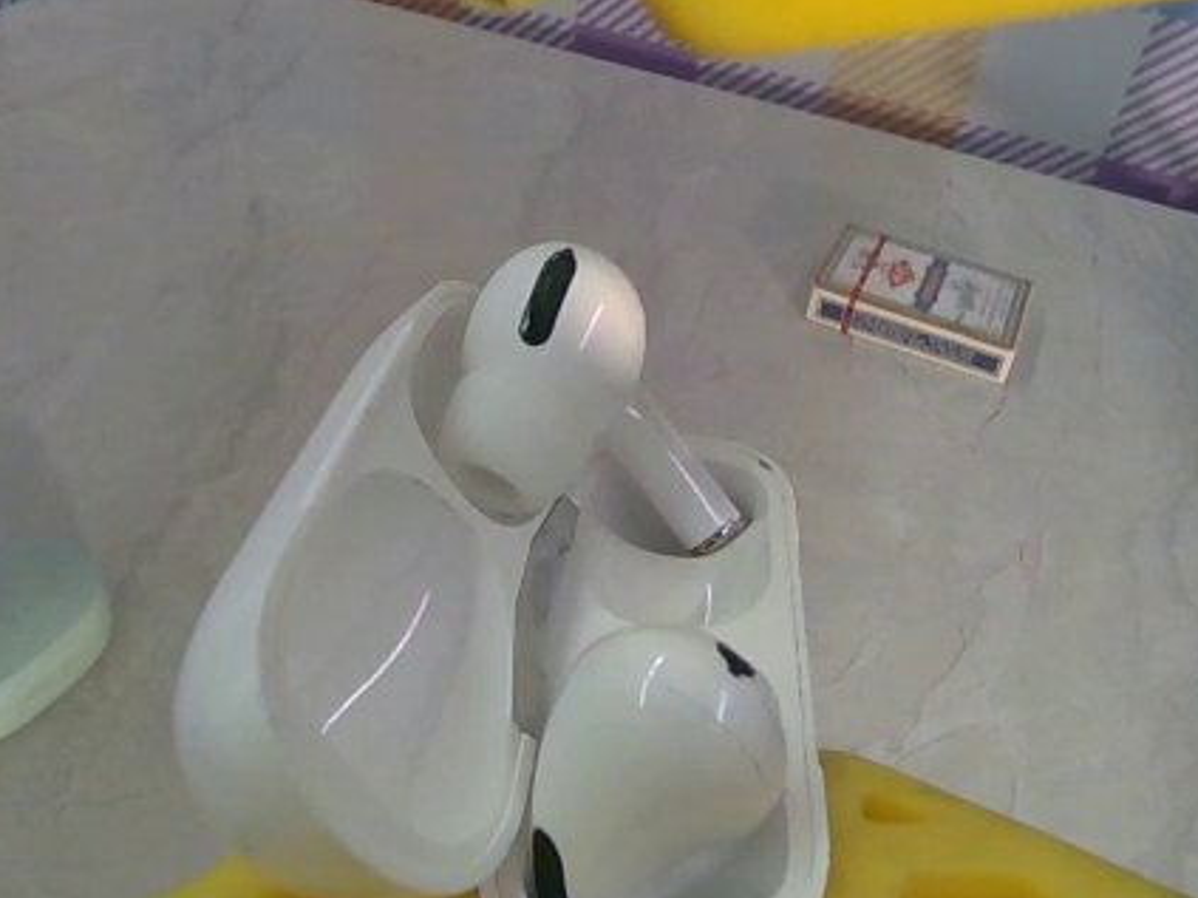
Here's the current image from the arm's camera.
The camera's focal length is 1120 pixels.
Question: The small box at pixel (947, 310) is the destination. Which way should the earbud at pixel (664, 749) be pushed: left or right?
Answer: Right

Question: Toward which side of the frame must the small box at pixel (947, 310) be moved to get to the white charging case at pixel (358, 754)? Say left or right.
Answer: Left

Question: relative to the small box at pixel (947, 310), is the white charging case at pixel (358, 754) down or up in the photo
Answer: Down

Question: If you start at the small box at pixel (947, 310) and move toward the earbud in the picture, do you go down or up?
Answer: Down

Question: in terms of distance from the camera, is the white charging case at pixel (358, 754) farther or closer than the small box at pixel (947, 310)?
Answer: Closer

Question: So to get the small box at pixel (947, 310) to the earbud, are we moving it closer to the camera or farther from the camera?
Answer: Closer

